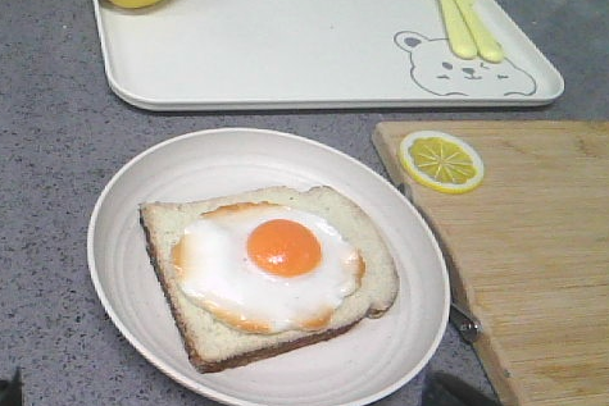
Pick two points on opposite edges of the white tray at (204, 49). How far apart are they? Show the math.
Physical size ≈ 37.5 cm
Edges: (103, 50), (539, 50)
Apparent size = 539 - 103 = 436 px
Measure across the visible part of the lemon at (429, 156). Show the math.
Physical size ≈ 6.0 cm
Edges: (399, 144), (482, 178)
Apparent size = √((482 - 399)² + (178 - 144)²) = 90 px
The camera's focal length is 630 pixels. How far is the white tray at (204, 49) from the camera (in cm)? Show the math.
Depth = focal length · physical size / apparent size = 630 · 37.5 / 436 = 54.2 cm
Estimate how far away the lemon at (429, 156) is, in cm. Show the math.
Depth = focal length · physical size / apparent size = 630 · 6.0 / 90 = 42.0 cm
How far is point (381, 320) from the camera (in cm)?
35.1
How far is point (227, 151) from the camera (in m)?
0.401
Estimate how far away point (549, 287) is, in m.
0.374
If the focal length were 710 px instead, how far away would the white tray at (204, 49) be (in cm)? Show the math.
Depth = focal length · physical size / apparent size = 710 · 37.5 / 436 = 61.1 cm
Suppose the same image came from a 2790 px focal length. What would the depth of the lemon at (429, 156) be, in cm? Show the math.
Depth = focal length · physical size / apparent size = 2790 · 6.0 / 90 = 186.0 cm
